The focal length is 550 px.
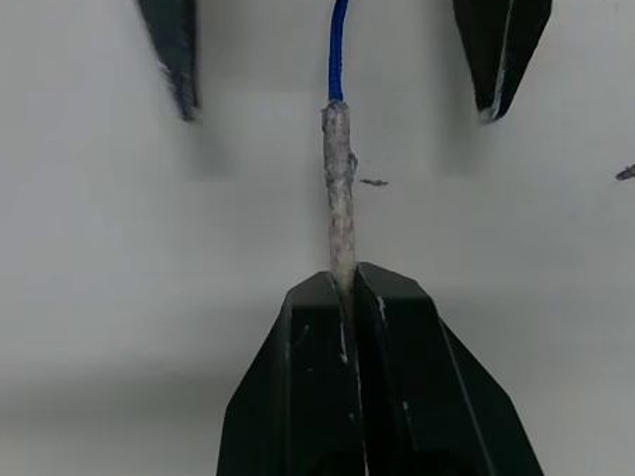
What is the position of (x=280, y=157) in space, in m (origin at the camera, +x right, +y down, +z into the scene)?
(-0.008, -0.018, 0.120)

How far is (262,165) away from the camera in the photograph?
120 millimetres

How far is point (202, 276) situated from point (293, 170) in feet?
0.099

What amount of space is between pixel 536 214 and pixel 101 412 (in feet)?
0.337

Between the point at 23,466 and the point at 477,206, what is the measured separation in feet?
0.353

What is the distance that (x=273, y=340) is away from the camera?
0.242 feet

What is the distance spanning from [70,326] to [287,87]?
70mm

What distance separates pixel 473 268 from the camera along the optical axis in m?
0.121

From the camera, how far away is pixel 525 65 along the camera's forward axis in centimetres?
10.3

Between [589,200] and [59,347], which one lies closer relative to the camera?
[59,347]

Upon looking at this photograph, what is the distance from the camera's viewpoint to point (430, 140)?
0.128 m

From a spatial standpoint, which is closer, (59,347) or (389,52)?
(59,347)

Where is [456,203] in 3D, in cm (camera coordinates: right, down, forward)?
(3.1, -0.8, 12.4)

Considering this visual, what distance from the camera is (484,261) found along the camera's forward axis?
122 millimetres

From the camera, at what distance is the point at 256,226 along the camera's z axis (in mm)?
116

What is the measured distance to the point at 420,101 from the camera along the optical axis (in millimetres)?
130

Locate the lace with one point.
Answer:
(336,181)
